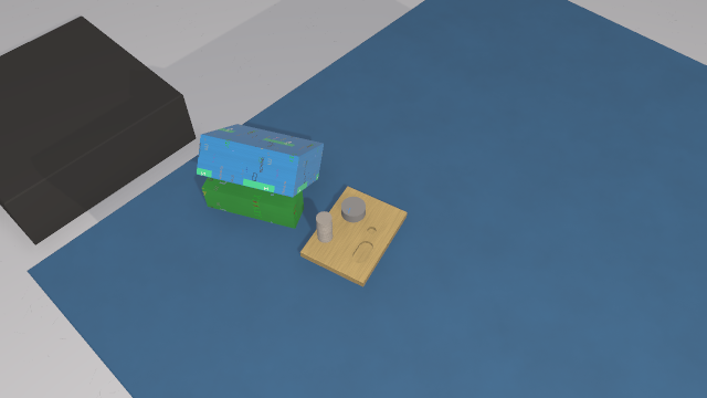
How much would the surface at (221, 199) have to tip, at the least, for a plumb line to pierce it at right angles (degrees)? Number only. 90
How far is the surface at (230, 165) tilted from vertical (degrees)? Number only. 38
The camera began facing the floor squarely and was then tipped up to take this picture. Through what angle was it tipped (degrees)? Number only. 37
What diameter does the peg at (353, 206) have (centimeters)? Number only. 2.9
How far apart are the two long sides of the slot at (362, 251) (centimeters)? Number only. 1.7
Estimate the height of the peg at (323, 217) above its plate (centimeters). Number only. 3.7
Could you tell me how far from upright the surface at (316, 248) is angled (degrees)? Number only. 89
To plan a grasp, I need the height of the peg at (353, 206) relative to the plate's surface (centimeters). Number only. 1.2
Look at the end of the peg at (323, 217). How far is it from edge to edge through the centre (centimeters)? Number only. 1.8
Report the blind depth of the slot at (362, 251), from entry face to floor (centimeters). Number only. 0.4
